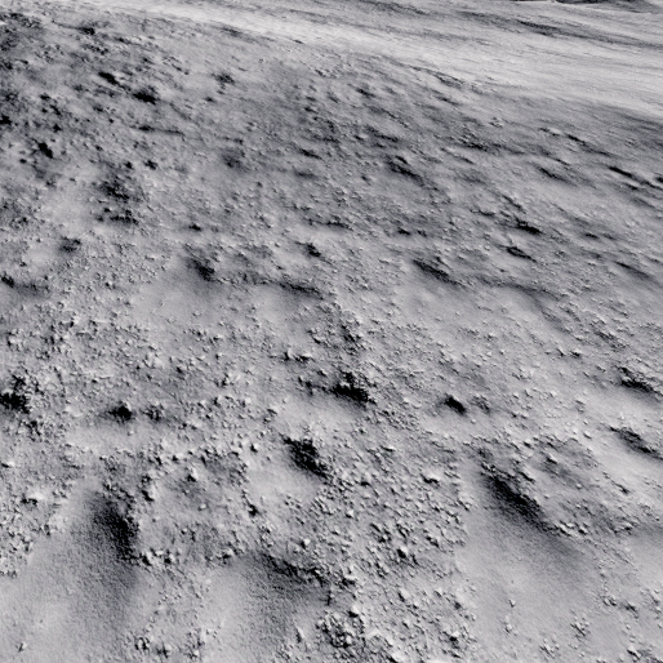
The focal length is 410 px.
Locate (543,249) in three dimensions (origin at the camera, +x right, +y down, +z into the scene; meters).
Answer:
(4.32, -1.67, 7.98)

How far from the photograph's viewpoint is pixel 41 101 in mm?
11666

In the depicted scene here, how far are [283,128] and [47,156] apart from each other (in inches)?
223

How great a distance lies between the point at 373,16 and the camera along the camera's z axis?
3922 centimetres

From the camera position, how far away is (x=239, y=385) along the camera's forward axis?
18.2ft

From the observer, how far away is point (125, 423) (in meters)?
5.14

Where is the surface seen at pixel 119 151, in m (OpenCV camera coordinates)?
(-5.02, -4.31, 9.98)

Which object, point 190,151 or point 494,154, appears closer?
point 190,151

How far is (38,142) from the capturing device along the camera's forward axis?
33.0 ft

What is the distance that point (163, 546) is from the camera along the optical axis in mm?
4197

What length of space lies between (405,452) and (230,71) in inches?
597

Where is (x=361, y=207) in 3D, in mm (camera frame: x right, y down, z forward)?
(680, -2739, 8840)

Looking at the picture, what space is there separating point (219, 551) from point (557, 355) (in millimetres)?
5152

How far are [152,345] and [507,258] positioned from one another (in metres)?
6.37

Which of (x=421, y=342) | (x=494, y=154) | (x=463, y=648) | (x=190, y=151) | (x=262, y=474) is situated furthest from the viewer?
(x=494, y=154)

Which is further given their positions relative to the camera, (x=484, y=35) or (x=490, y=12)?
(x=490, y=12)

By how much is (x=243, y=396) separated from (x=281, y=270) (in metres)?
2.65

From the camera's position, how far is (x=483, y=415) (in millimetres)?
5289

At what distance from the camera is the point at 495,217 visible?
8754 millimetres

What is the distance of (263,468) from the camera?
475 cm

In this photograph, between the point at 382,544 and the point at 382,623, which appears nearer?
the point at 382,623

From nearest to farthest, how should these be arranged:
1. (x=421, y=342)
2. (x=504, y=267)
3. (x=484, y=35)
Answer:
1. (x=421, y=342)
2. (x=504, y=267)
3. (x=484, y=35)

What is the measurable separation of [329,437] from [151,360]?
267cm
